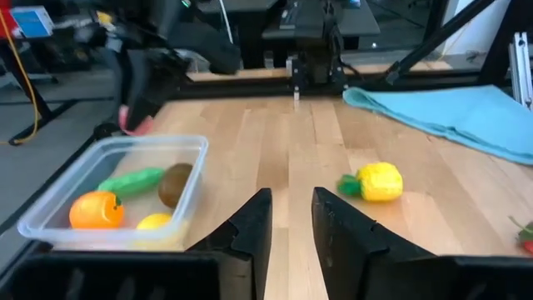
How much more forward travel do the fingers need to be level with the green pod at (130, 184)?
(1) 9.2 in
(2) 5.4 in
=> 1
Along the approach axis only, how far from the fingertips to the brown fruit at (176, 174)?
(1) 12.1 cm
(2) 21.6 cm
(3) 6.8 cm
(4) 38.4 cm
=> 2
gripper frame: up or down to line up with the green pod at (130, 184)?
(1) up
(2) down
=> 2
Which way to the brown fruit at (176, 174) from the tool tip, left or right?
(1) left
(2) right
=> 1
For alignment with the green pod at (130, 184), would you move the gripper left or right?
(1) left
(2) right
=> 1
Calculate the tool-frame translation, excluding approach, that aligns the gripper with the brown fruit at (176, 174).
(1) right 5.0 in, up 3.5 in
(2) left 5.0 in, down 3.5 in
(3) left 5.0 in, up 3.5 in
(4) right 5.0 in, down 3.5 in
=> 2
